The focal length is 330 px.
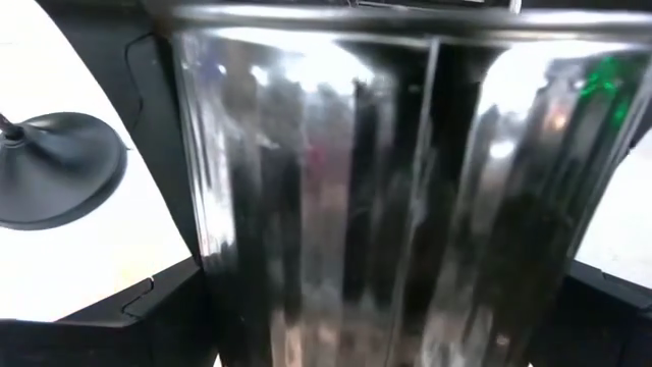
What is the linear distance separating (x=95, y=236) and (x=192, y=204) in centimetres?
12.7

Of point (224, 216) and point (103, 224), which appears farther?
point (103, 224)

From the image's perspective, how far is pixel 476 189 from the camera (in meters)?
0.052

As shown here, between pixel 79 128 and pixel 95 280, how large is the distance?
0.084 meters

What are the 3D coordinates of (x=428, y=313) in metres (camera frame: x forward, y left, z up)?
(0.062, -0.019, -0.024)

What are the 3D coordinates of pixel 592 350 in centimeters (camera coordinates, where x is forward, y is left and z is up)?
(6.6, -5.3, -3.3)

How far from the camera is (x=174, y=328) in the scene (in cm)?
6.8

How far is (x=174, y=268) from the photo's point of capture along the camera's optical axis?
7.9cm

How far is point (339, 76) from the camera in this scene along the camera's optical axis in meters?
0.046

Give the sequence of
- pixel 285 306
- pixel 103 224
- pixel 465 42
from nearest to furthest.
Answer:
pixel 465 42 → pixel 285 306 → pixel 103 224

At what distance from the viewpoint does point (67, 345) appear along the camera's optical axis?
0.145 feet

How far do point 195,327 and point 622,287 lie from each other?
0.091 metres

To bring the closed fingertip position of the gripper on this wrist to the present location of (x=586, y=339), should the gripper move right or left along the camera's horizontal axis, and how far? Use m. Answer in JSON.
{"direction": "right", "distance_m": 0.043}

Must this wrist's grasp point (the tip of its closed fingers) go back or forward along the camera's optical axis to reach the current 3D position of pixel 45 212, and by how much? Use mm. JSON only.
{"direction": "forward", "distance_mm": 42}

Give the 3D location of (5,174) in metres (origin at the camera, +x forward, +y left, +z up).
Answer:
(0.155, 0.153, 0.006)

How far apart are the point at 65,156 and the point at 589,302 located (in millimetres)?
210

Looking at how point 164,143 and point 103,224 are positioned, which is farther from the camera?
point 103,224

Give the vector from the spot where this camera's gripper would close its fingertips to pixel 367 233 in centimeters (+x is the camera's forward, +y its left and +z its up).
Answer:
(-5.4, 0.4, 1.1)

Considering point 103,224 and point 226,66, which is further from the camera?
point 103,224

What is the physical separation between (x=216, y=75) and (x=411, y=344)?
6.1cm

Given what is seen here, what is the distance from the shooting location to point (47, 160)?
158 millimetres

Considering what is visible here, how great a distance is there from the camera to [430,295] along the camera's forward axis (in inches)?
2.38

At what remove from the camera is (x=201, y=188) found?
0.199 feet

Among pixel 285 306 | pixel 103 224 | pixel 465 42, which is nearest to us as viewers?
pixel 465 42

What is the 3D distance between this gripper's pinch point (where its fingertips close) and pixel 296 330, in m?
0.048

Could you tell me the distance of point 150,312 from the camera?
0.199 feet

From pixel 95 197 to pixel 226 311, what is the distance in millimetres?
130
